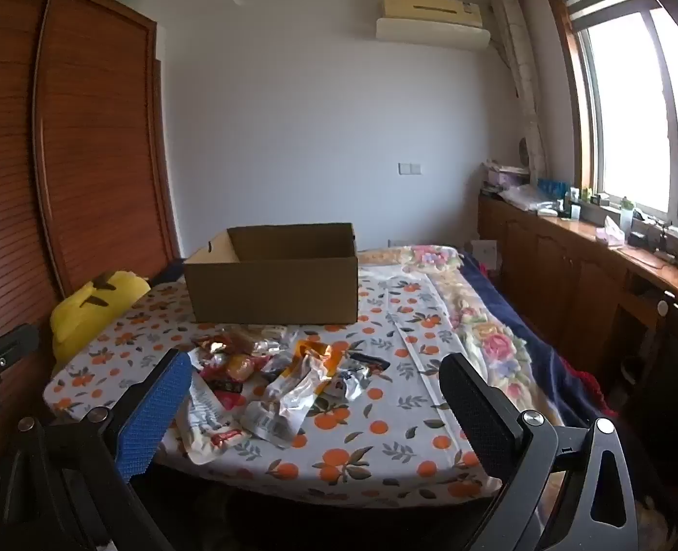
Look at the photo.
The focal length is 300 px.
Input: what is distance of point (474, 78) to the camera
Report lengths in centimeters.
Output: 181.0 centimeters
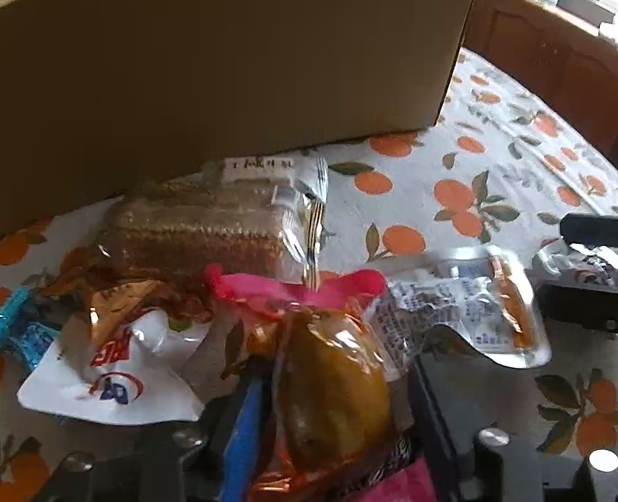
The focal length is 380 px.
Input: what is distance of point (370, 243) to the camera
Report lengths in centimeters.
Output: 17.9 centimeters
